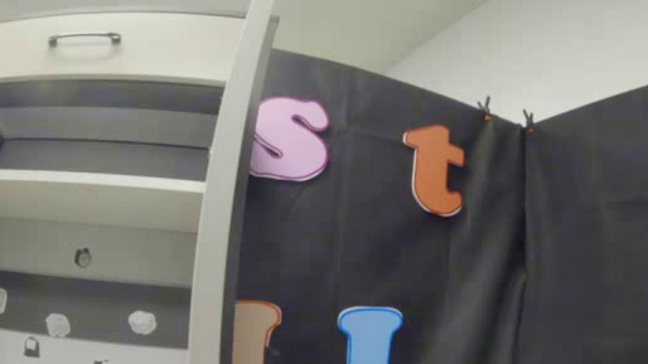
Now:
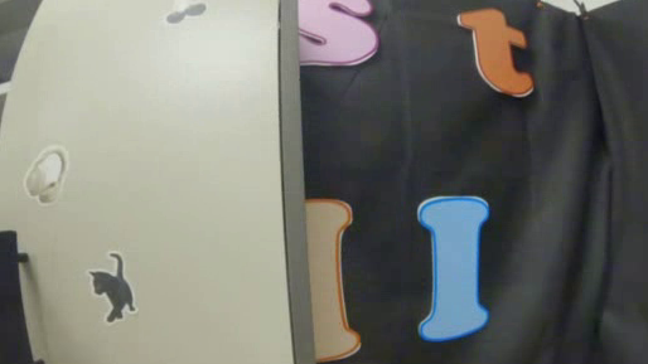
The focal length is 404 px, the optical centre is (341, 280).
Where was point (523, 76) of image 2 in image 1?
[454, 195]
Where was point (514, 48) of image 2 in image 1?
[451, 167]
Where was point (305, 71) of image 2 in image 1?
[258, 180]
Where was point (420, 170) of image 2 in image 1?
[345, 281]
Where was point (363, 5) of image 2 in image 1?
[321, 119]
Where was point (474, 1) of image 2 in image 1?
[424, 116]
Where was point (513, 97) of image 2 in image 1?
[440, 216]
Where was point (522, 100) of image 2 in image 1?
[449, 219]
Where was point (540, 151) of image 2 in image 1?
[458, 265]
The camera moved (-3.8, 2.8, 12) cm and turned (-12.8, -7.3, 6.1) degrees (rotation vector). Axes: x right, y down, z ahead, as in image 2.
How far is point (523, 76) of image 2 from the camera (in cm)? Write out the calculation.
Match in image 1: (454, 195)
Lens distortion: too large to triangulate
Depth ≈ 70.3 cm
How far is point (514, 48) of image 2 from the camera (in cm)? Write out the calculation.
Match in image 1: (451, 167)
Lens distortion: too large to triangulate
Depth ≈ 70.8 cm
